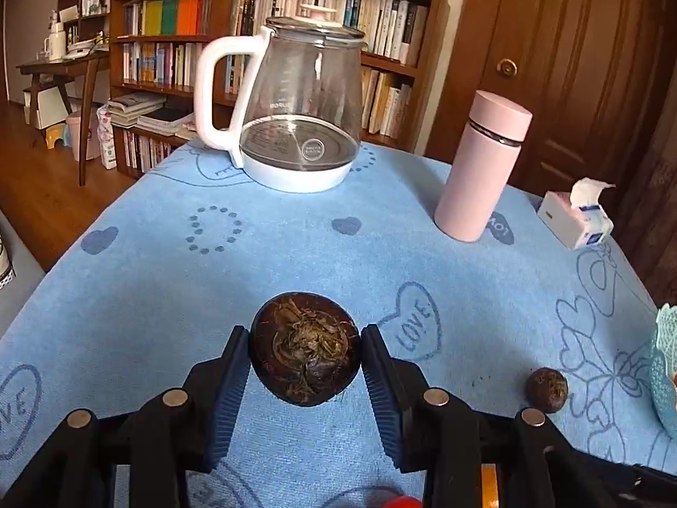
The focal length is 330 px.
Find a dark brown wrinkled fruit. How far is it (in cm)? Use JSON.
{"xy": [304, 337], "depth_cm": 10.7}
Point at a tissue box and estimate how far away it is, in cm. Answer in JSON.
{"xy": [575, 227], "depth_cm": 36.2}
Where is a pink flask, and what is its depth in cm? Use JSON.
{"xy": [497, 126], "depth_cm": 26.4}
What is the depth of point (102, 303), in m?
0.210
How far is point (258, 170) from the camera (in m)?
0.363
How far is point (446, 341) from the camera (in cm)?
24.0
